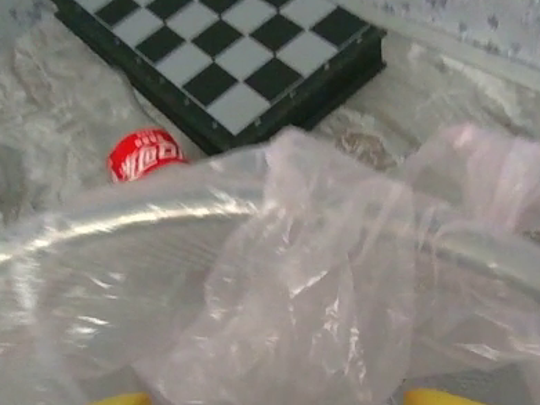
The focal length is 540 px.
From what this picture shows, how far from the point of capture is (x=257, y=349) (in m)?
0.11

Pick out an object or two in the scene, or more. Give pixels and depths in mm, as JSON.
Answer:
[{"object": "crumpled bag", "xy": [340, 284], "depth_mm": 101}]

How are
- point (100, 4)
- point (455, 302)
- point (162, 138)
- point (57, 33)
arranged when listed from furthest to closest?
1. point (57, 33)
2. point (100, 4)
3. point (162, 138)
4. point (455, 302)

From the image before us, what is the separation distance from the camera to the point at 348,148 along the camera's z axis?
464 mm

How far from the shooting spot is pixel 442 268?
9.9 centimetres

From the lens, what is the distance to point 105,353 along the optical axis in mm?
134

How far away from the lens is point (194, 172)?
0.12m

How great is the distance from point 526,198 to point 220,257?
0.07 m

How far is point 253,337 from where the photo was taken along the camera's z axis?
0.351ft

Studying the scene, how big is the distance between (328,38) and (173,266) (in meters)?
0.40

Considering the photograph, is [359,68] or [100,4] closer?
[359,68]

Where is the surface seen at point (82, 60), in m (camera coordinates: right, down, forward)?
(-0.203, -0.154, 0.587)

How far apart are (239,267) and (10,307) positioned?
56 mm

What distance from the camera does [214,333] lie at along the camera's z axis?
0.368ft

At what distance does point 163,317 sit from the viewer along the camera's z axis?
0.13 meters

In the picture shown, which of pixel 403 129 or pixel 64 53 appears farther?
pixel 64 53

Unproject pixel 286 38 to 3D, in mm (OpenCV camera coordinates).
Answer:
(15, -148, 487)

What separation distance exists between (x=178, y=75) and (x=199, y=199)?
1.297ft
